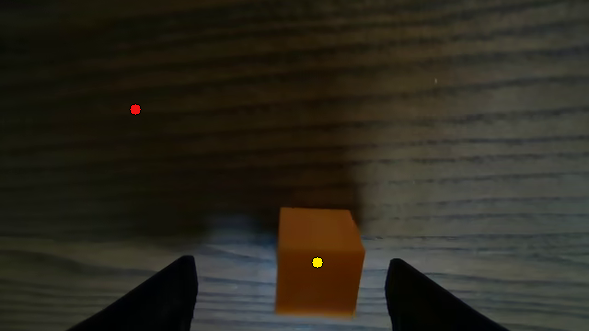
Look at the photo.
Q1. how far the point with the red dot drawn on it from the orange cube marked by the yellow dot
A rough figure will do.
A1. 3 in

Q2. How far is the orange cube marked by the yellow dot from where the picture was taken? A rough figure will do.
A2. 3 in

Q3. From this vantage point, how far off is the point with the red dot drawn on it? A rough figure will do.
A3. 4 in

